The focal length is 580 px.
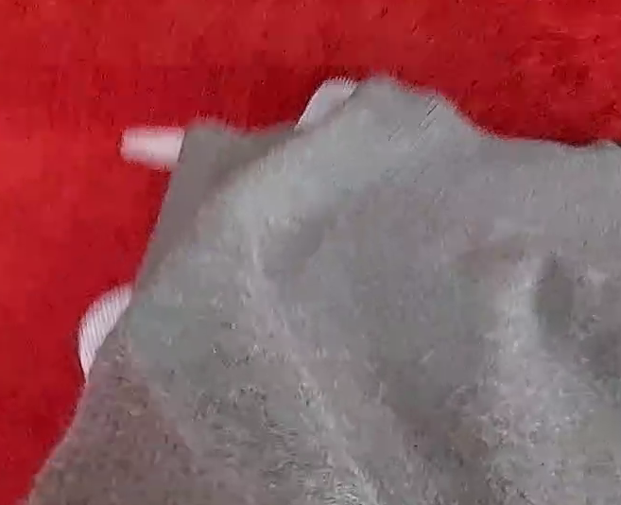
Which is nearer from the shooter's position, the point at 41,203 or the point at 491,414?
the point at 491,414

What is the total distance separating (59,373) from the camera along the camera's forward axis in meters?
0.18

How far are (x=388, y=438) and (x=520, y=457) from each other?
3.5cm

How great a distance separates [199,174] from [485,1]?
132 millimetres

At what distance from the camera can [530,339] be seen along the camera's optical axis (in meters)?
0.16

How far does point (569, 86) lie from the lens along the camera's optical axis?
0.747 feet

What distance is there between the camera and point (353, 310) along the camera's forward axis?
0.17m

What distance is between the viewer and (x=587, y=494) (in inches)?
4.95

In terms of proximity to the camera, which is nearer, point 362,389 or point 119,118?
point 362,389

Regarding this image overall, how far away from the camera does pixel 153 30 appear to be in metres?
0.23

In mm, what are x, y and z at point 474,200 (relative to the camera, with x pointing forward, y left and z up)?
(211, -60, 21)

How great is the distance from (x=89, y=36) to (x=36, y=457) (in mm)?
181

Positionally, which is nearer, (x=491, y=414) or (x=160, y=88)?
(x=491, y=414)

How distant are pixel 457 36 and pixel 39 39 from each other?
18.3cm

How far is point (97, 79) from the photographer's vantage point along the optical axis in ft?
0.83

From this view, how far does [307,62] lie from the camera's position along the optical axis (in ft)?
0.78

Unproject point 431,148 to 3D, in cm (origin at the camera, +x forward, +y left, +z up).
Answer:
(23.3, -4.8, 4.4)

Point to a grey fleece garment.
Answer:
[532,393]
